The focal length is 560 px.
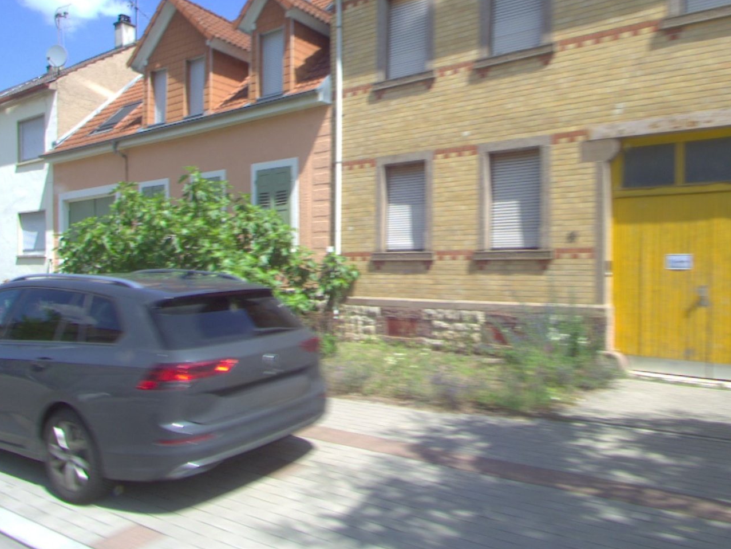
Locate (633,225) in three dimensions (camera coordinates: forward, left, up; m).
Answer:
(7.75, -3.83, 0.67)

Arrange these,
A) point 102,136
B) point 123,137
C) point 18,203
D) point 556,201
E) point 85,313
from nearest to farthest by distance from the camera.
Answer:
point 85,313, point 556,201, point 123,137, point 102,136, point 18,203

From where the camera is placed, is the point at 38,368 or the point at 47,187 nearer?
the point at 38,368

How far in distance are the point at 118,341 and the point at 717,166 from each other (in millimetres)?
7328

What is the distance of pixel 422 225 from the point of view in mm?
9873

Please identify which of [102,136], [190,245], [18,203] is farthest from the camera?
[18,203]

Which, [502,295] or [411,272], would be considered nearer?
[502,295]

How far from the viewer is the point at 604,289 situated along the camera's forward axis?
7.79m

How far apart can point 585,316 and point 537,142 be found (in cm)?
263

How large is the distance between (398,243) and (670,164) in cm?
459

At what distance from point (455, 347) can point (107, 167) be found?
11.6m

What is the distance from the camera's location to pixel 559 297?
8.23m

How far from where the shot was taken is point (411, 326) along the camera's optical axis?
9861 mm

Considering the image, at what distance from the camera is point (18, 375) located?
4.14 meters

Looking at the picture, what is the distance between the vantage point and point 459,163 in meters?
9.23

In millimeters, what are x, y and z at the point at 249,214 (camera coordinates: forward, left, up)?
(10548, 2117, 1077)

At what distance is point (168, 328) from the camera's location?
3650 millimetres

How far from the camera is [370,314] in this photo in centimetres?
1032

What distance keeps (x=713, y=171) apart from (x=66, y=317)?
755 centimetres

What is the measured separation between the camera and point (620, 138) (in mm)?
7707

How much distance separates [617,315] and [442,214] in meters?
3.20

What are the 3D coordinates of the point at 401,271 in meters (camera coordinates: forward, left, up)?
(9.99, -0.66, 0.06)

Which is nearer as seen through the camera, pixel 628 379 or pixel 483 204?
pixel 628 379
